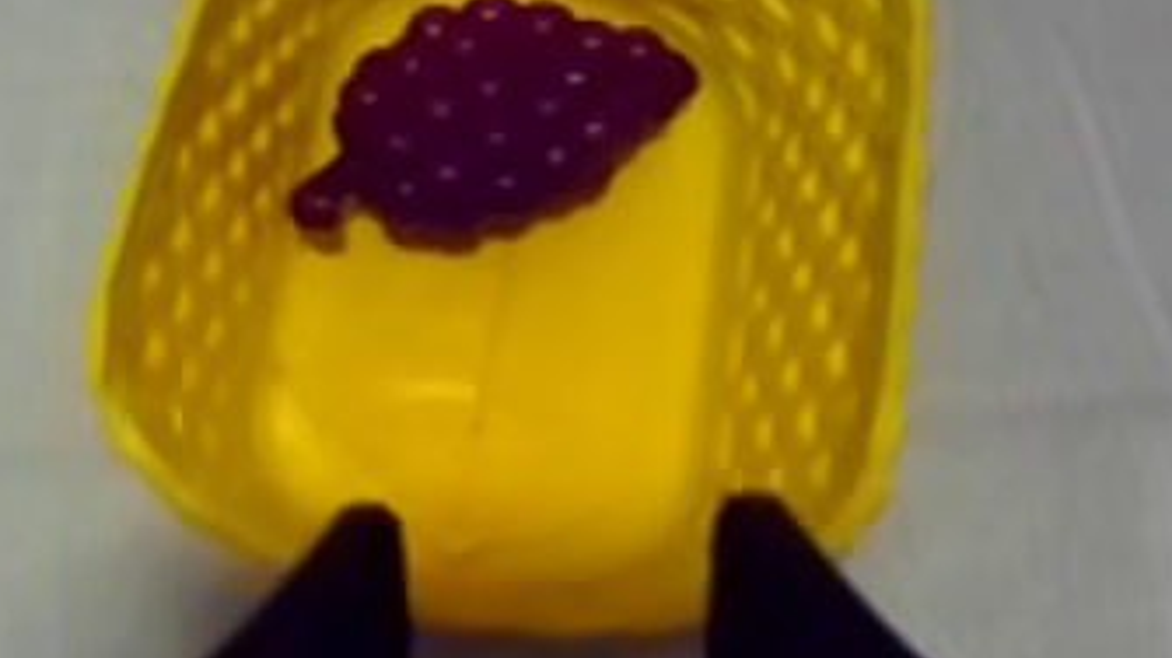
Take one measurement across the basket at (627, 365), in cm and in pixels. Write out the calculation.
Physical span ≈ 17.2 cm
Opposite edges: (143, 154), (916, 226)
Span in pixels = sqrt((916 - 143)^2 + (226 - 154)^2) = 776 px
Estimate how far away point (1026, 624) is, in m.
0.383
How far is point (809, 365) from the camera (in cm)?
33.8
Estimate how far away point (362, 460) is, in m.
0.363
